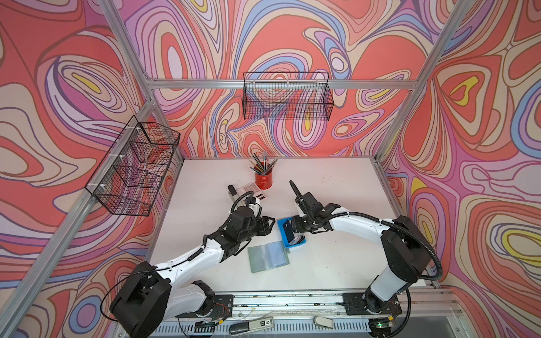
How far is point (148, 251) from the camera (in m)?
0.927
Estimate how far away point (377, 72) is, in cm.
92.3
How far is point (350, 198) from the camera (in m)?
1.067
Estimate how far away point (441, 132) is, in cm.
80.8
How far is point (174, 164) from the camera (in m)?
1.218
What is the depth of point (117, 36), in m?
0.760
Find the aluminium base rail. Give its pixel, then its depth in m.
(292, 304), 0.761 m
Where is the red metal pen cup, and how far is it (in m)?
(263, 182), 1.044 m
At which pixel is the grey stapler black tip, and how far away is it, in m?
(230, 187), 1.037 m
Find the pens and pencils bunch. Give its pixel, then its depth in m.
(263, 168), 1.064 m
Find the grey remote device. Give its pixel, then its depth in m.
(264, 323), 0.681 m
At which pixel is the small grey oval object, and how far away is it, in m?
(320, 320), 0.691 m
